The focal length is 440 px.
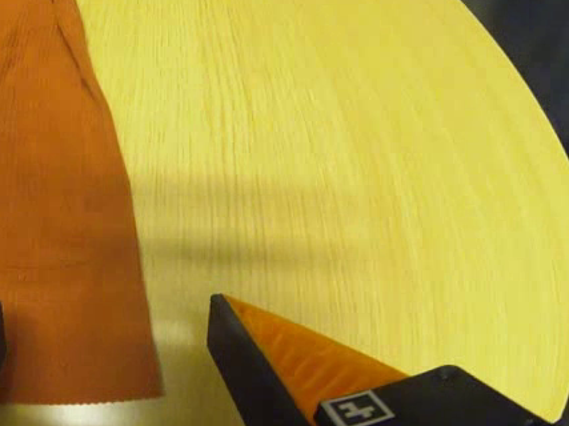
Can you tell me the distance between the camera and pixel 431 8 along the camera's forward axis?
39.8 cm

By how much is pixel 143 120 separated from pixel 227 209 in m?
0.077

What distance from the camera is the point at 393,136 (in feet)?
0.908

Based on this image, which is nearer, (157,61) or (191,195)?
(191,195)

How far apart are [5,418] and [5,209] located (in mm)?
116

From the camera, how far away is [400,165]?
10.44 inches

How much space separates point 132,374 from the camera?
0.163 metres

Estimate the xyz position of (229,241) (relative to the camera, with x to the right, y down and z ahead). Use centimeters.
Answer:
(-2.6, 1.6, 20.7)

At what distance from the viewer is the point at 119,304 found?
175 millimetres

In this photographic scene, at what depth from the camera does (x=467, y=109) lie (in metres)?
0.318

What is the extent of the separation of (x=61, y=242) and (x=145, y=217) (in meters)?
0.043

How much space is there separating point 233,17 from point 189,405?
294mm

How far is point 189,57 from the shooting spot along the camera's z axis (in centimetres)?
26.3

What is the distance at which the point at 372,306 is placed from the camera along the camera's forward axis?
8.42 inches

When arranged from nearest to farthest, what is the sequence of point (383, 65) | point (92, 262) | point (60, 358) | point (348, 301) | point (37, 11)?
point (60, 358)
point (92, 262)
point (348, 301)
point (37, 11)
point (383, 65)

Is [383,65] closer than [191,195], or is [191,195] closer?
[191,195]

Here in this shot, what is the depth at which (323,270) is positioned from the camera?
215 mm

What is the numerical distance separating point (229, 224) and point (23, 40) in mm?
202

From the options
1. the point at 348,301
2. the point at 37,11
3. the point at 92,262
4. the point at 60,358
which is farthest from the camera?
the point at 37,11

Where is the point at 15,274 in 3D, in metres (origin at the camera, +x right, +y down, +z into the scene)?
(-0.115, 0.037, 0.163)

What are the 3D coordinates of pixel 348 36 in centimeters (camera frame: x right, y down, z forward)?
(6.2, -15.4, 32.4)

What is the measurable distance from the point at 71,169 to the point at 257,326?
0.440ft

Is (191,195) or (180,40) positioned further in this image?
(180,40)
